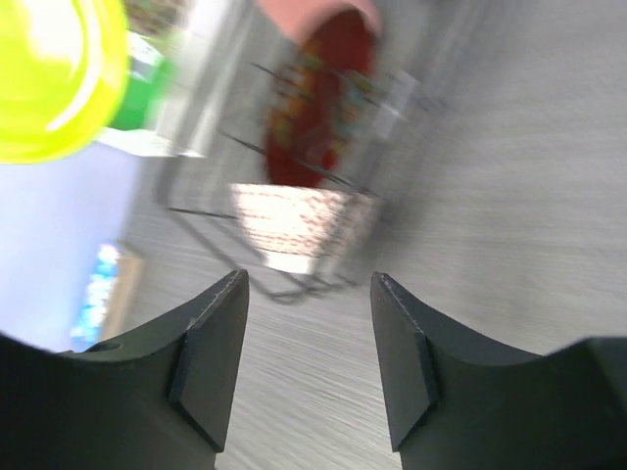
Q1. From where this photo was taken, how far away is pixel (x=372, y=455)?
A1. 30.4 cm

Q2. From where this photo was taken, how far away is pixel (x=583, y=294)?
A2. 23.9 cm

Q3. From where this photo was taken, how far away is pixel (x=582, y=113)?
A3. 26.3 cm

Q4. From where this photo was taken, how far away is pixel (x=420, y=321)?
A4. 9.3 cm

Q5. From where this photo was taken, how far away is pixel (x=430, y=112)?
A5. 34.3 cm

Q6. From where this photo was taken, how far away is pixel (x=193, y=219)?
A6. 56.9 cm

